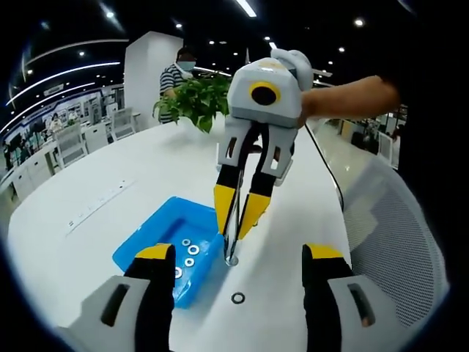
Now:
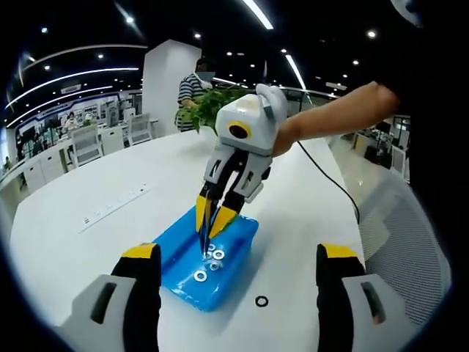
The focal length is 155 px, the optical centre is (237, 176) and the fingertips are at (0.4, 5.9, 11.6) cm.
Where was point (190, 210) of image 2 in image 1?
[164, 204]
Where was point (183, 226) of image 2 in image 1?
[158, 222]
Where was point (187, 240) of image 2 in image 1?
[164, 234]
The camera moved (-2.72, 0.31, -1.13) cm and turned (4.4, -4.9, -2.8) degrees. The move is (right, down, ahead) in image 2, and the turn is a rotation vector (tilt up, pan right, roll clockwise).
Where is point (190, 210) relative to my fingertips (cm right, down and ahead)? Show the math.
Same point in image 1: (164, 204)
Lens distortion: too large to triangulate
Estimated depth ≈ 26.2 cm
Right of the camera ≈ -8.5 cm
Down from the camera ≈ 6.1 cm
Offset = (right, down, depth) - fingertips = (-8.5, 6.1, 26.2) - (0.4, 5.9, 11.6) = (-8.9, 0.2, 14.6) cm
If I closed now, would that point be between the fingertips? no
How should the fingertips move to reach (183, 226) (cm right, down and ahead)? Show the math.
Same point in image 1: (158, 222)
Lens distortion: too large to triangulate
Estimated depth ≈ 24.7 cm
Right of the camera ≈ -9.4 cm
Down from the camera ≈ 8.7 cm
Offset = (right, down, depth) - fingertips = (-9.4, 8.7, 24.7) - (0.4, 5.9, 11.6) = (-9.8, 2.8, 13.1) cm
If I closed now, would that point be between the fingertips? no
